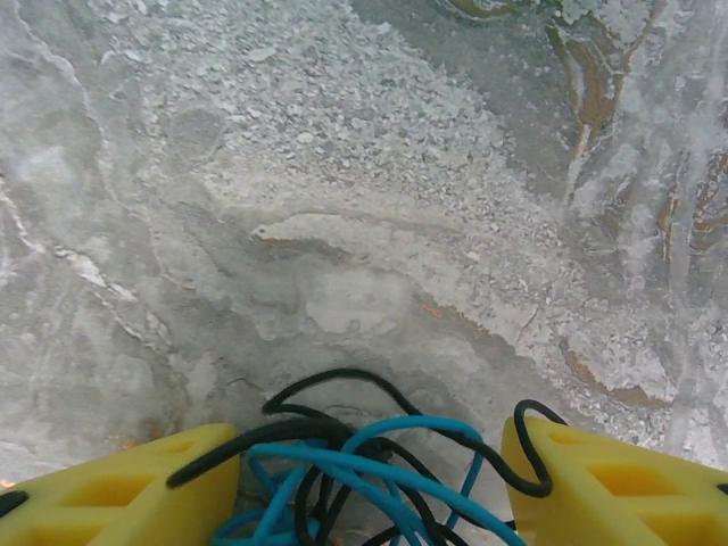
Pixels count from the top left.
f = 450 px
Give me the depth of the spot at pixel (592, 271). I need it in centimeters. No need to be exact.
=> The depth is 12 centimeters.
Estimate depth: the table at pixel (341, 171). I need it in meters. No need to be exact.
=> Around 0.10 meters.
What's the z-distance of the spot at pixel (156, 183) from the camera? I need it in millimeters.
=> Estimated at 92 millimeters.
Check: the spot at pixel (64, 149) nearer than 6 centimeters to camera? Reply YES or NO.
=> NO
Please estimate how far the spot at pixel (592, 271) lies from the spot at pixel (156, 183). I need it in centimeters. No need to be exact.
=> About 11 centimeters.
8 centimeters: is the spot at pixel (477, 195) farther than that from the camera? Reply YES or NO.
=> YES
